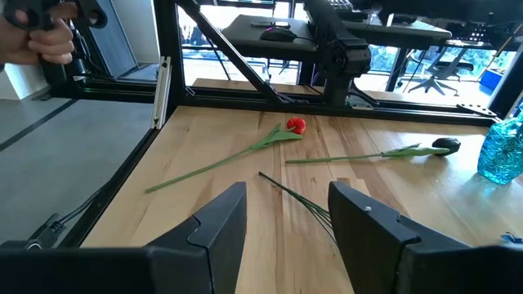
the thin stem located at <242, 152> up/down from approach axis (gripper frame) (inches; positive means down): 4.4
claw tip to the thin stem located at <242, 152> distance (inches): 14.0
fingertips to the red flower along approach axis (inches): 15.8
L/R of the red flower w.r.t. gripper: right
